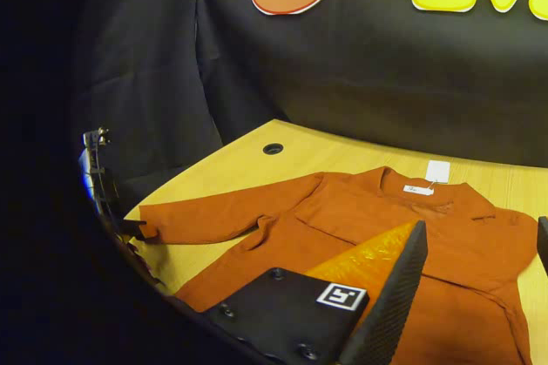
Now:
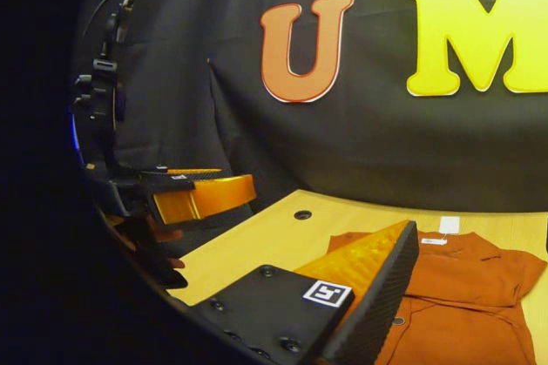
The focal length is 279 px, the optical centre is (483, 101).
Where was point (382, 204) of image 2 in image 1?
[363, 140]
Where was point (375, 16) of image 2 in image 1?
out of view
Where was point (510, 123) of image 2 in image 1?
[528, 54]
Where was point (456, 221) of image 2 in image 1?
[445, 167]
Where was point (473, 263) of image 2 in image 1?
[463, 223]
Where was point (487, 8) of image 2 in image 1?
out of view
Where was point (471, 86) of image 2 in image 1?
[490, 5]
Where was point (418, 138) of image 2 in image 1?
[416, 62]
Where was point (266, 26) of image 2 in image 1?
out of view
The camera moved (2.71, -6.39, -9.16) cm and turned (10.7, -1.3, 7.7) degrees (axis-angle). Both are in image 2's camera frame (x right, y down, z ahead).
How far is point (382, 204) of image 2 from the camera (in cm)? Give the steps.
Match in image 1: (363, 140)
Lens distortion: too large to triangulate
Depth ~ 71.4 cm
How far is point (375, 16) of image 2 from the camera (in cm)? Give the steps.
Match in image 1: out of view, so can't triangulate
Depth ~ 59.4 cm
